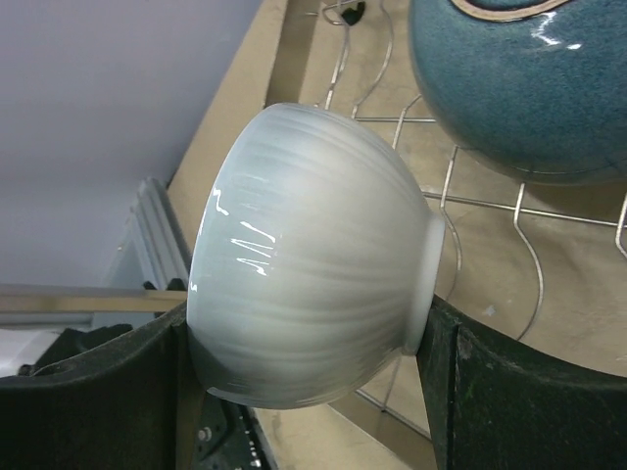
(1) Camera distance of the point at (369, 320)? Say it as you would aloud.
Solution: eleven centimetres
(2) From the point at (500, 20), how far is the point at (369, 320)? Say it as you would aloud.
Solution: ten centimetres
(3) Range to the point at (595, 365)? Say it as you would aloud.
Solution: six centimetres
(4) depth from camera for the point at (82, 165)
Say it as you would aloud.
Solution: fifty-two centimetres
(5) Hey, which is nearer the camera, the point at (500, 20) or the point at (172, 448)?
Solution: the point at (172, 448)
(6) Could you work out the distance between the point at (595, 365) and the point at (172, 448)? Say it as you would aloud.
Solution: nine centimetres
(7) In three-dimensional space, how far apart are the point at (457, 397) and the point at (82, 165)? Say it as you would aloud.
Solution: fifty-seven centimetres
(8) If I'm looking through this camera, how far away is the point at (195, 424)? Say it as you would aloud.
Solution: eleven centimetres
